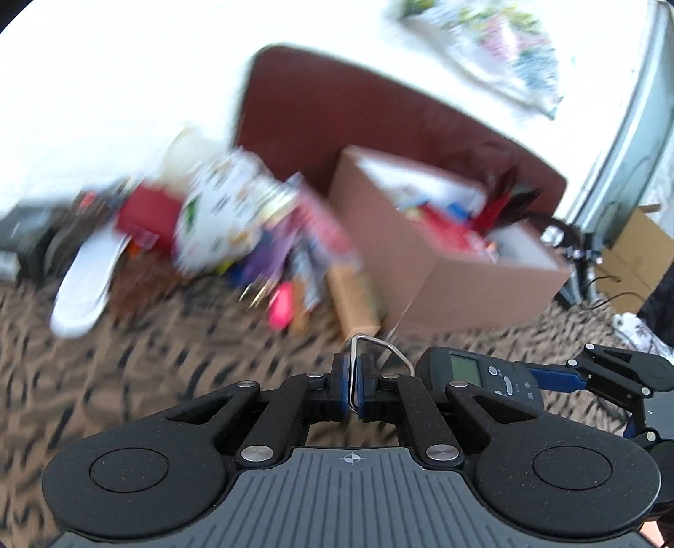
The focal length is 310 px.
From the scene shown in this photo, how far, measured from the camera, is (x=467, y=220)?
53.5cm

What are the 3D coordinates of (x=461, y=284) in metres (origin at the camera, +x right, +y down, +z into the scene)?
(0.112, -0.002, 0.305)

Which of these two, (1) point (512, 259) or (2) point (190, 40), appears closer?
(2) point (190, 40)

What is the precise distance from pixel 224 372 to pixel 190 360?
0.103 feet

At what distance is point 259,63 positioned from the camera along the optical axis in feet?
1.036

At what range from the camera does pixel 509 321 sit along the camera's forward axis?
42.7 cm

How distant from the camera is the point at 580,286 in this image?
67.9 centimetres

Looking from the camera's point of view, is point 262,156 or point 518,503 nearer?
point 518,503

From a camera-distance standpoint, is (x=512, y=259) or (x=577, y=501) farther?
(x=512, y=259)

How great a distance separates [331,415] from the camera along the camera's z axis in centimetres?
9.5

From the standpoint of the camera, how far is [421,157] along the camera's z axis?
1.660 ft

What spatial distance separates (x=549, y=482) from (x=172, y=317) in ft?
0.963

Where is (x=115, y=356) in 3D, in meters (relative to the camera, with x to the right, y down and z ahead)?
(-0.192, 0.058, 0.201)

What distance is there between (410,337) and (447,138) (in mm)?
370

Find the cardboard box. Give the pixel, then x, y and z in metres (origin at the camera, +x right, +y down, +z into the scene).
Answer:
(455, 270), at (0.099, -0.015, 0.285)

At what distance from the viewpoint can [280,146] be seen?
1.327 feet

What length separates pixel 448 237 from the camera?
363 millimetres

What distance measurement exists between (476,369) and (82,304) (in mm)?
322
